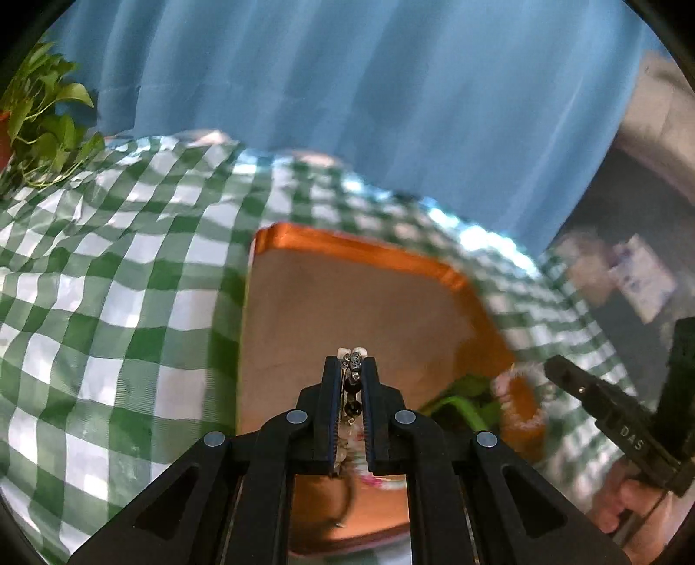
1. camera to point x=426, y=156 distance pls
A: 36.7 centimetres
B: 60.9 centimetres
C: 101.1 centimetres
D: 167.6 centimetres
A
2. Guess how far point x=120, y=307 is from the lens.
A: 7.1 centimetres
B: 45.7 centimetres
C: 13.2 centimetres
D: 24.6 centimetres
C
3. closest to cam between point x=565, y=228 and point x=339, y=509?
A: point x=565, y=228
B: point x=339, y=509
B
